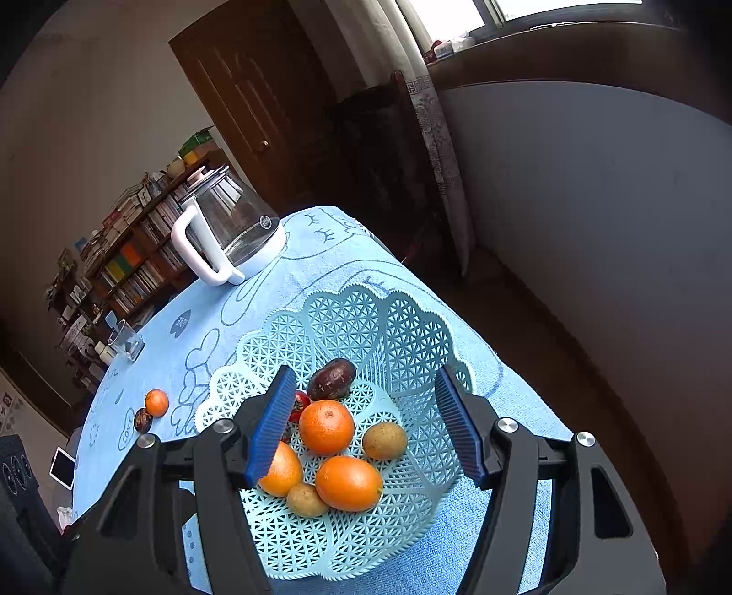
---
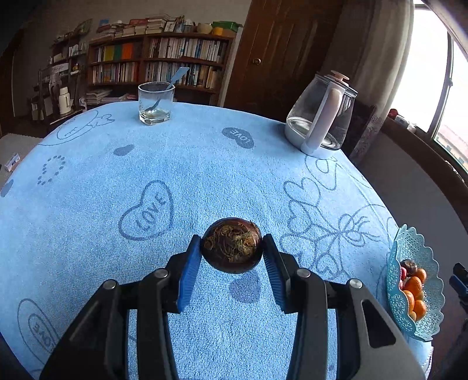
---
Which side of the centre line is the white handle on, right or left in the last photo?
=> right
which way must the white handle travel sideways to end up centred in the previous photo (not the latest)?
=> right
